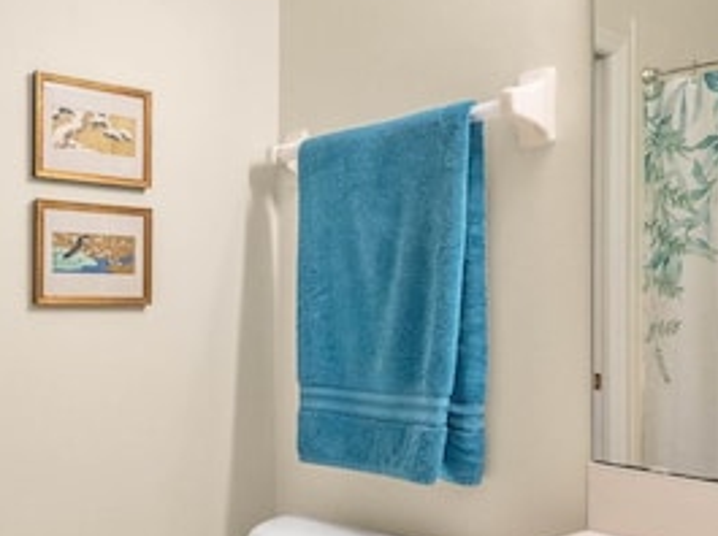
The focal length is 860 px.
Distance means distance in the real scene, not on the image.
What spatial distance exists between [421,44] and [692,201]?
23.2 inches

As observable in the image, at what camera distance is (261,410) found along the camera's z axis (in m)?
1.88

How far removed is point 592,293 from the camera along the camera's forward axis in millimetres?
1368

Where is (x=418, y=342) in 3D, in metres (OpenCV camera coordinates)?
(0.10, 0.13, 1.50)

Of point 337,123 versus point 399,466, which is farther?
point 337,123

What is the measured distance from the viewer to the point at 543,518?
1.40 meters

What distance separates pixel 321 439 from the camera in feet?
5.36

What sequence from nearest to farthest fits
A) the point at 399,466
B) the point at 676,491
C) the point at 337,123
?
the point at 676,491 → the point at 399,466 → the point at 337,123

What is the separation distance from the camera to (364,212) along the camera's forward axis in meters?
1.60

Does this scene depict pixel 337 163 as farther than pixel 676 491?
Yes

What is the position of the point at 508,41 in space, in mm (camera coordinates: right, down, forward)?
(243, -374, 1500)

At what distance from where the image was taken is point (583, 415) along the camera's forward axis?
1365 millimetres

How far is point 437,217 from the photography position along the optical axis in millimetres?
1475

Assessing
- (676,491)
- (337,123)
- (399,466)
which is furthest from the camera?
(337,123)

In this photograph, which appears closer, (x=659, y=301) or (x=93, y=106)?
(x=659, y=301)

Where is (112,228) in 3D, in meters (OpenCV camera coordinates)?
(-0.48, -0.07, 1.63)

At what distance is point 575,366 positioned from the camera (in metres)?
1.38

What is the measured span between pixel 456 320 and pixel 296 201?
56cm

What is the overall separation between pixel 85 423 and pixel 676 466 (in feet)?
3.38

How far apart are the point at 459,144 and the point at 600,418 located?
50 cm

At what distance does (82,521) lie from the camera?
1.57 meters

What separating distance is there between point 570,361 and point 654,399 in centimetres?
14

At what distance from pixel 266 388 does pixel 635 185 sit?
912mm
